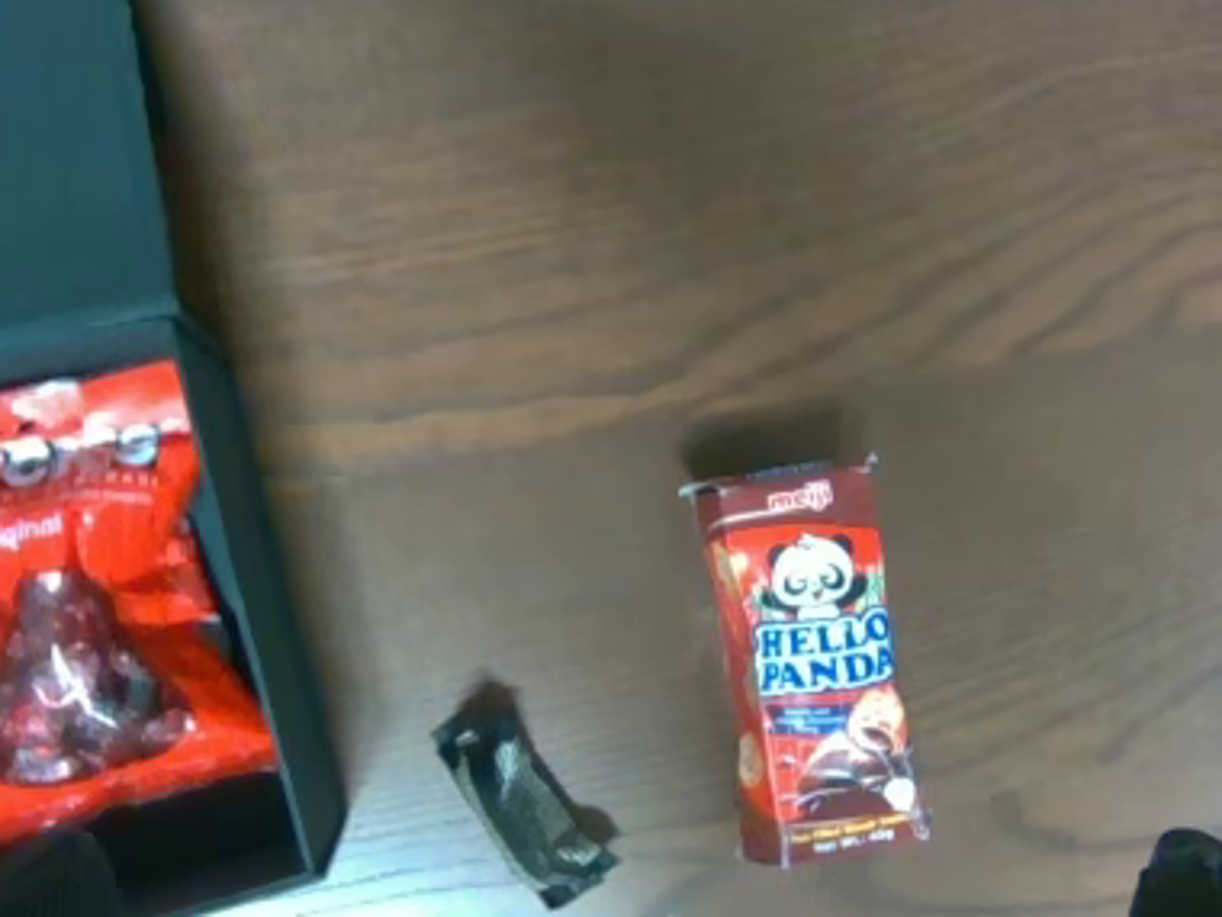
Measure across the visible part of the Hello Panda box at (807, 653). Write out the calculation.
True size ≈ 14.1 cm
Endpoints: (777, 472), (841, 853)
Apparent size = √((841 - 777)² + (853 - 472)²) = 386 px
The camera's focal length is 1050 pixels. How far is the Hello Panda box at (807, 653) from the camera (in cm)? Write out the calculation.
Distance = focal length × true size / apparent size = 1050 × 14.1 / 386 = 38.4 cm
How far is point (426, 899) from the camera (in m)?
0.40
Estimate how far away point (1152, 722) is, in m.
0.45
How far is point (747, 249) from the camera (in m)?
0.43
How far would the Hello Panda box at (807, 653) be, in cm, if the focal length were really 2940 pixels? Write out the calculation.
Distance = focal length × true size / apparent size = 2940 × 14.1 / 386 = 107.4 cm
